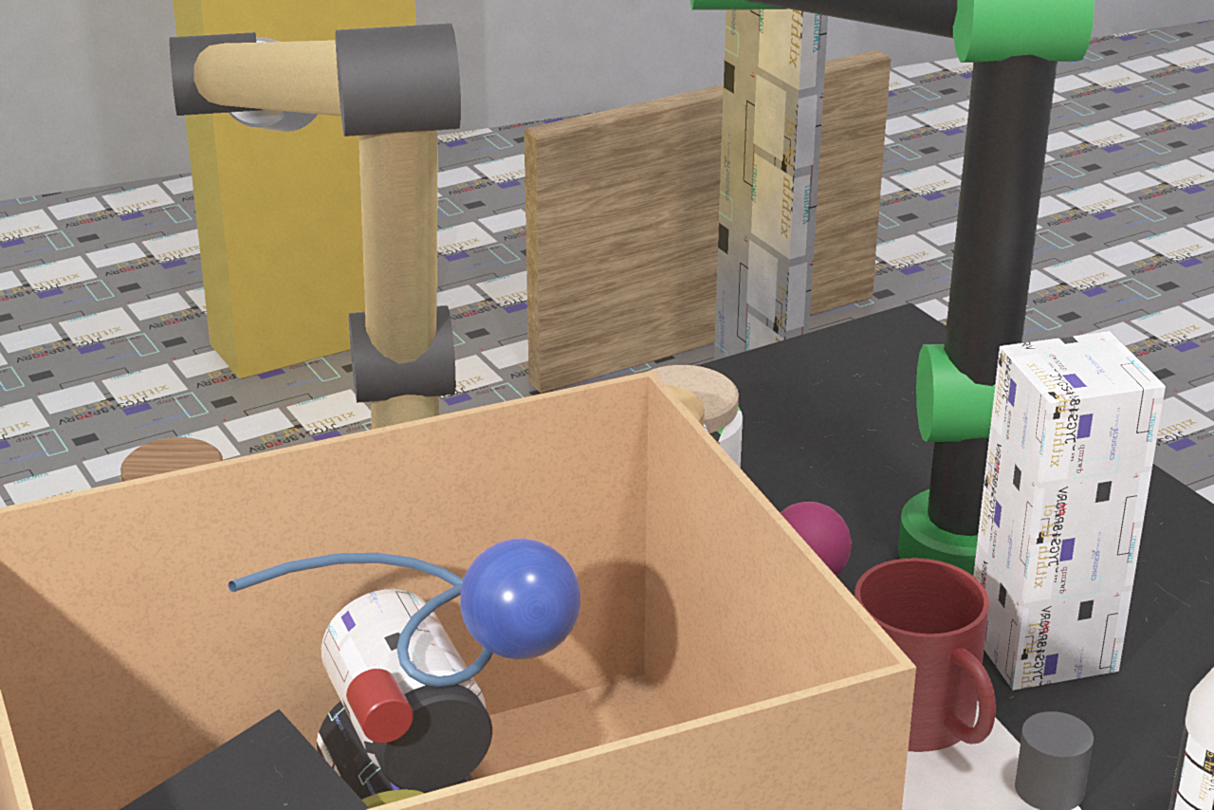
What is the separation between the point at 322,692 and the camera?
121.1cm

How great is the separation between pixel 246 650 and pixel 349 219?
6.824 ft

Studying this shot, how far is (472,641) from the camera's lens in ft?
4.059

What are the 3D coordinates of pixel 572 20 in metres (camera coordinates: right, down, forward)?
(-0.068, -0.750, 4.041)

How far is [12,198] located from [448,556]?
2.822 meters

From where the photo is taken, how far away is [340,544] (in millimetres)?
1165

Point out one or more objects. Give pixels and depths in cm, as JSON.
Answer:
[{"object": "cylinder", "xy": [379, 705], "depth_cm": 103.8}]

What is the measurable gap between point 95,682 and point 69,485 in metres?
1.894

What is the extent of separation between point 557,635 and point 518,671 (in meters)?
0.186

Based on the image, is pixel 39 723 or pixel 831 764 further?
pixel 39 723

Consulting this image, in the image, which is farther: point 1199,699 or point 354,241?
point 354,241

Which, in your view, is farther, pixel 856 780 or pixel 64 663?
pixel 64 663

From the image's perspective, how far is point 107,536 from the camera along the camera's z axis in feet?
3.618

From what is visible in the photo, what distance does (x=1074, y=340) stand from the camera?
1254 mm

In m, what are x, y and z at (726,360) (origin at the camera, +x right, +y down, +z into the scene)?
(0.095, -0.035, 1.658)

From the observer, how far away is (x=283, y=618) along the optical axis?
46.22 inches

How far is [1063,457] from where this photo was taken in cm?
121.4

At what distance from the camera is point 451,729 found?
1080 millimetres
